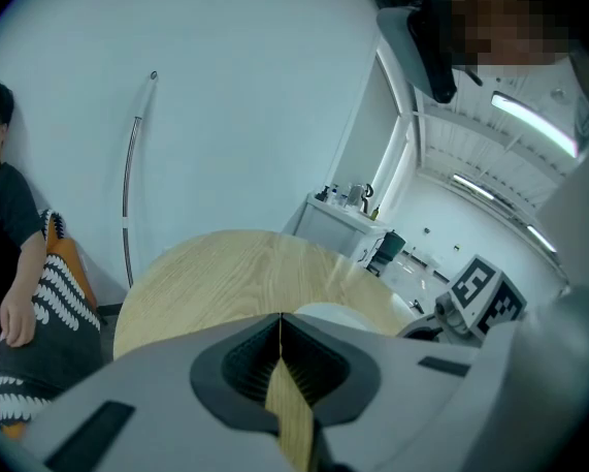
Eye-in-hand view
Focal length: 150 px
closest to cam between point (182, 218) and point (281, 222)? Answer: point (182, 218)
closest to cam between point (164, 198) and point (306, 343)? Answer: point (306, 343)
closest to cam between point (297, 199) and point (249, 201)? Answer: point (249, 201)
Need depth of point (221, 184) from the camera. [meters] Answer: 0.666
